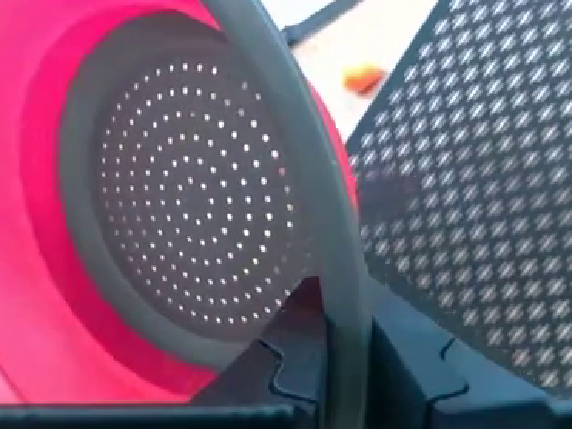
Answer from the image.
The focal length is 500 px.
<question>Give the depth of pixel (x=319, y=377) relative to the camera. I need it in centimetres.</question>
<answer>6.4 cm</answer>
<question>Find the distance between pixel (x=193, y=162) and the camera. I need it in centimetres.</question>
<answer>14.1 cm</answer>
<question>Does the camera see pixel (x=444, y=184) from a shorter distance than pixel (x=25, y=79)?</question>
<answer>no</answer>
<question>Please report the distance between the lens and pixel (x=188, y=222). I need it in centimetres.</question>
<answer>14.5 cm</answer>
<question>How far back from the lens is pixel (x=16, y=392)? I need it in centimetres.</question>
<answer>15.3 cm</answer>
